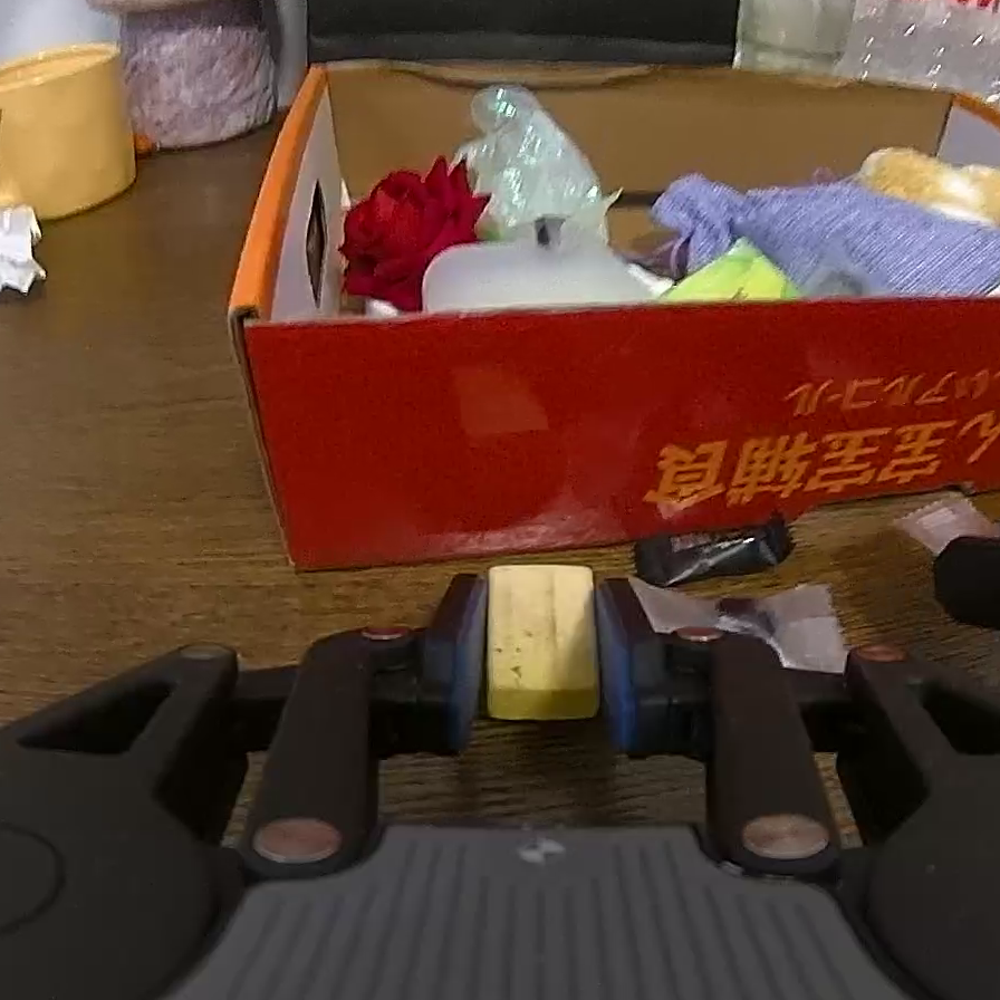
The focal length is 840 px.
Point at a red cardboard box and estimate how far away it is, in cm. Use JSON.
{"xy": [661, 415], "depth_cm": 18.2}
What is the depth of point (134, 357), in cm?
27.5
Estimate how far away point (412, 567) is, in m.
0.20
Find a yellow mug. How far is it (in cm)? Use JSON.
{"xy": [41, 131], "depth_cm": 35.4}
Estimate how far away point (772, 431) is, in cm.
19.1
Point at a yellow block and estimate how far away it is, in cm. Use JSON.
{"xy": [540, 633], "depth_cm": 13.6}
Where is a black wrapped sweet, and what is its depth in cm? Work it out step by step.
Pixel: (711, 546)
Edge pixels: (634, 565), (791, 544)
Span in the image = √((791 − 634)² + (565 − 544)²) = 158 px
True span ≈ 4.0 cm
Depth = focal length × true span / span in the image = 840 × 4.0 / 158 = 21.3 cm
